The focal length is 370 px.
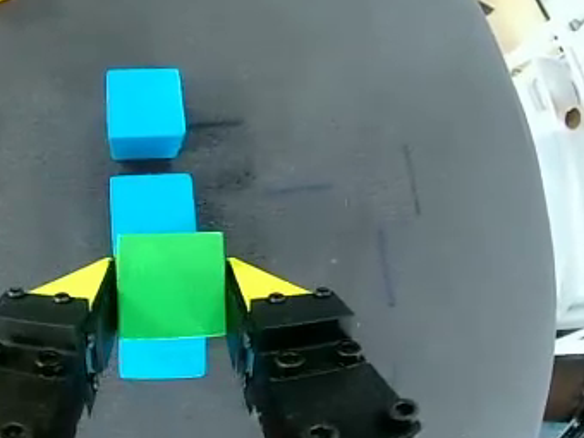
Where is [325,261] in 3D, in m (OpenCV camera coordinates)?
(0.016, 0.020, 0.171)

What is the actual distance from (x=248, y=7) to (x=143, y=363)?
0.18 metres

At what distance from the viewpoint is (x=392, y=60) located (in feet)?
0.68

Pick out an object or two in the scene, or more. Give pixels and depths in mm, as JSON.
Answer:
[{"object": "end blue cube", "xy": [162, 354], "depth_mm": 113}]

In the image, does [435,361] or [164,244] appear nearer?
[164,244]

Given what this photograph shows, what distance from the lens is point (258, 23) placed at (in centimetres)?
17.7

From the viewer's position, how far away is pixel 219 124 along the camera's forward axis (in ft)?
0.53

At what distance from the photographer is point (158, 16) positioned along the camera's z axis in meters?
0.16

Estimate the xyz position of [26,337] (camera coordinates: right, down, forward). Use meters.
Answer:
(-0.050, 0.028, 0.057)

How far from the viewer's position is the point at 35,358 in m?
0.06

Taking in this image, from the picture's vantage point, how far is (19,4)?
127 millimetres

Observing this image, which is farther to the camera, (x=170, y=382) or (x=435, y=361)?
(x=435, y=361)

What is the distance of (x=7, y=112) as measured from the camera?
0.12 m

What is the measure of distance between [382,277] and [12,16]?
238mm

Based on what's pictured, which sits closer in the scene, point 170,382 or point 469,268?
point 170,382

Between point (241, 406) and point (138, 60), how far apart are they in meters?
0.17

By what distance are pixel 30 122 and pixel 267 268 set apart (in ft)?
0.41

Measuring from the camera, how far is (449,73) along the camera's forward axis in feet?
0.74
